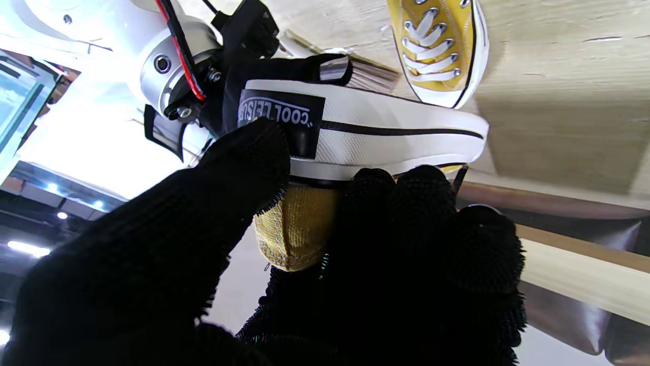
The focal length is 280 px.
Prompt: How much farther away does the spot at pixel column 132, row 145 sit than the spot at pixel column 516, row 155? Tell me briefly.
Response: About 3.068 meters.

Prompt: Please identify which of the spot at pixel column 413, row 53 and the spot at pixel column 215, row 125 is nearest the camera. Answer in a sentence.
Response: The spot at pixel column 215, row 125 is nearer.

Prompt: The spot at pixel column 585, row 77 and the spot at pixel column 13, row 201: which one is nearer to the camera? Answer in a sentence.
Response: That would be the spot at pixel column 585, row 77.

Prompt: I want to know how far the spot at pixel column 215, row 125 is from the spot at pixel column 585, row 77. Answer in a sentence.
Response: It comes to 0.342 meters.

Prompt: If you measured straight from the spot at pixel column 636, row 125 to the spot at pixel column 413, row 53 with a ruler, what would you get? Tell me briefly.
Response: Somewhere around 0.239 meters.

